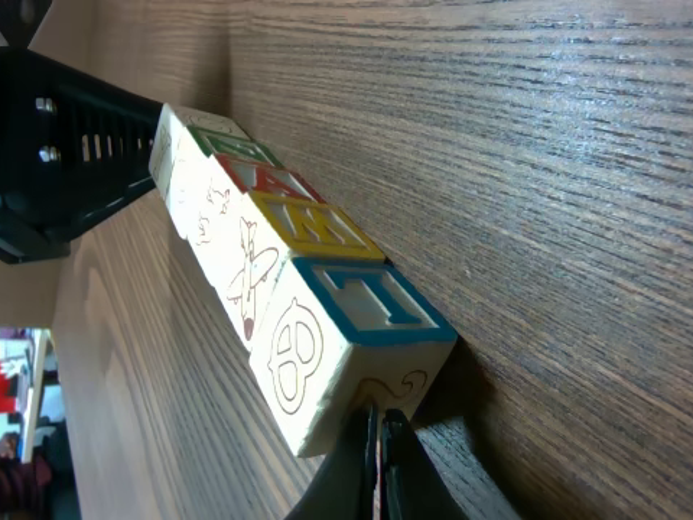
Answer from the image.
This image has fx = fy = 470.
the point at x=260, y=83 compared to the point at x=459, y=253, nearer: The point at x=459, y=253
